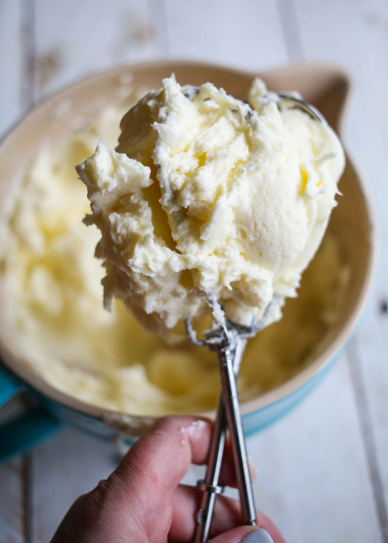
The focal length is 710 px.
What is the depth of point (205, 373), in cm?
28.3
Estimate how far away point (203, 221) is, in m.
0.200
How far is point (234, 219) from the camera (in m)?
0.203
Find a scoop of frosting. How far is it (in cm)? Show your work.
Location: (209, 202)
Edges: (103, 280), (329, 128)
Size in pixels = √((329 - 103)² + (280 - 128)²) = 272 px
True size ≈ 7.8 cm
Distance from the camera = focal length · true size / size in pixels = 710 · 7.8 / 272 = 20.4 cm
